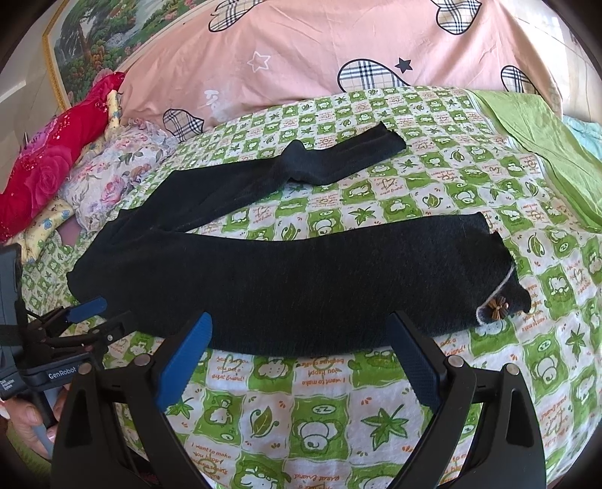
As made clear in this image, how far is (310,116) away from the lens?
1.487 feet

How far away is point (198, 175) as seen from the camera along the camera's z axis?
0.37 meters

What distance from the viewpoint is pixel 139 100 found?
19.54 inches

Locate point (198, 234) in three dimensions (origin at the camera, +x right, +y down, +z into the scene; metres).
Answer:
(-0.133, -0.017, 0.285)

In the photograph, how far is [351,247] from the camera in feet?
0.64

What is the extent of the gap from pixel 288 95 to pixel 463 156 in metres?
0.43

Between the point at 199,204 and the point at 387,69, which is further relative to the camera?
the point at 387,69

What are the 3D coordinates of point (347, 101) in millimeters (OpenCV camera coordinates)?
(109, -328, 438)

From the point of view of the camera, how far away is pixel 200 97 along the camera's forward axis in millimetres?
499

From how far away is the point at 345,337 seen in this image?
146 mm

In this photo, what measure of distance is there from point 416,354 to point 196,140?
0.69 metres

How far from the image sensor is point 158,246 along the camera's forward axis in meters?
0.29

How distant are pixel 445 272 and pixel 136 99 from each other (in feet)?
2.87

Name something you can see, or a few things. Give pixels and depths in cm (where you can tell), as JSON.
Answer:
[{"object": "bed", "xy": [339, 414], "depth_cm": 11.1}, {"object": "pink quilt", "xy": [301, 56], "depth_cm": 41.7}, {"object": "small brown flower button", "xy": [497, 311]}]

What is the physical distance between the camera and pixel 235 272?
229mm

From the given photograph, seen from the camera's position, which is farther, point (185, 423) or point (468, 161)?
point (468, 161)

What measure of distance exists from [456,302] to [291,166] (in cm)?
25.7

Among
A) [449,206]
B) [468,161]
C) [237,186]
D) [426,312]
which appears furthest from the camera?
[237,186]
